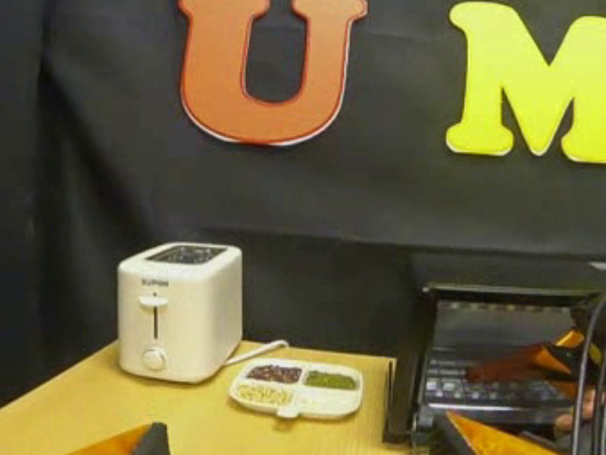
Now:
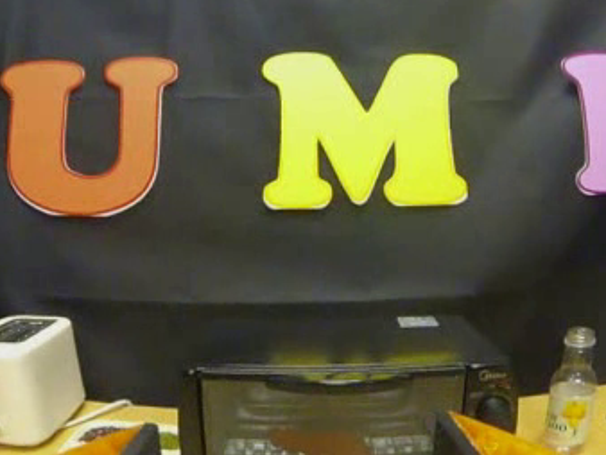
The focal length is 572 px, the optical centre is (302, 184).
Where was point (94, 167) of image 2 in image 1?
[274, 95]
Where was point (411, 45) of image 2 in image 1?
[589, 8]
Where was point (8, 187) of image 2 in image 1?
[180, 109]
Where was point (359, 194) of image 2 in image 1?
[538, 145]
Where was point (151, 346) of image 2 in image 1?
[318, 284]
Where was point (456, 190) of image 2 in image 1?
out of view
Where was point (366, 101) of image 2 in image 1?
[548, 55]
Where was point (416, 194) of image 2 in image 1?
[591, 150]
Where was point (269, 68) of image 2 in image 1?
[456, 14]
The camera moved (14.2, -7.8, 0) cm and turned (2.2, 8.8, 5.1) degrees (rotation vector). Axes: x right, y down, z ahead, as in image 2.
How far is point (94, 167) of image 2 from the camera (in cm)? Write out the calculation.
Same point in image 1: (274, 95)
Lens distortion: too large to triangulate
Depth ≈ 86.1 cm
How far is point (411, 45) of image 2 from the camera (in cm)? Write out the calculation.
Same point in image 1: (589, 8)
Lens distortion: too large to triangulate
Depth ≈ 92.9 cm
